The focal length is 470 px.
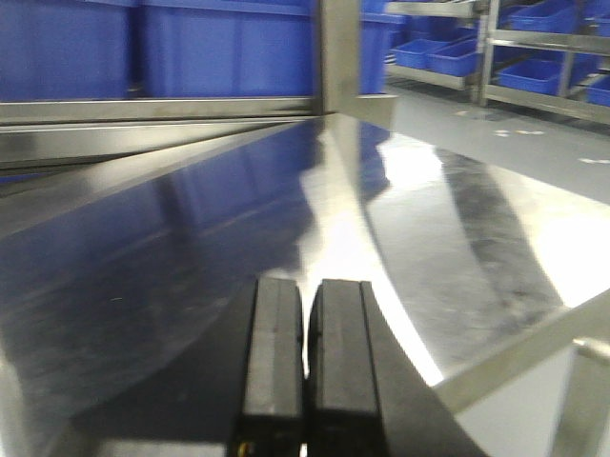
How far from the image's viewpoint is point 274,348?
0.275 feet

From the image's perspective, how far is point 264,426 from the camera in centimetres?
6.9

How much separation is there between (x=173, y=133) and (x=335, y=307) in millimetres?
627

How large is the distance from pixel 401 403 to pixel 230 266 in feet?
1.02

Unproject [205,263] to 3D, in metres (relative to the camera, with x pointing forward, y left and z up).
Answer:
(0.380, 0.072, -0.046)

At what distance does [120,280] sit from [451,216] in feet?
0.97

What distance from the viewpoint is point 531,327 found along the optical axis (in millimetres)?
297

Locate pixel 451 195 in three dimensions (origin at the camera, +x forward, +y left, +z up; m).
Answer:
(0.493, -0.164, 0.011)

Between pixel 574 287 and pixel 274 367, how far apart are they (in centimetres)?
32.8

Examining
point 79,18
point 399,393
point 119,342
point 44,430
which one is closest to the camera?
point 399,393

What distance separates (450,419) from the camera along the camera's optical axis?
2.76 inches

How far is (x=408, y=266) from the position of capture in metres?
0.37

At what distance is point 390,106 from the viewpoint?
0.90 metres

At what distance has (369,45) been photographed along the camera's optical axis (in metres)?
0.85

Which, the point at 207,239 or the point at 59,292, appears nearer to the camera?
the point at 59,292

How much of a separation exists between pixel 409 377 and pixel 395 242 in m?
0.33

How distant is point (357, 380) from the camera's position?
78mm

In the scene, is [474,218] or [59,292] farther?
[474,218]

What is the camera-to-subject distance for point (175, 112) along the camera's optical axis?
2.302ft

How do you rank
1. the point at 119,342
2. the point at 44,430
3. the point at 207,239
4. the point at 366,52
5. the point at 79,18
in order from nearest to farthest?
the point at 44,430, the point at 119,342, the point at 207,239, the point at 79,18, the point at 366,52

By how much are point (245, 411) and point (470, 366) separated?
23.9cm

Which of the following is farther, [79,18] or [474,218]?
[79,18]

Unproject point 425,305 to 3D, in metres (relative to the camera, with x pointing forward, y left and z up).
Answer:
(0.321, -0.089, -0.067)
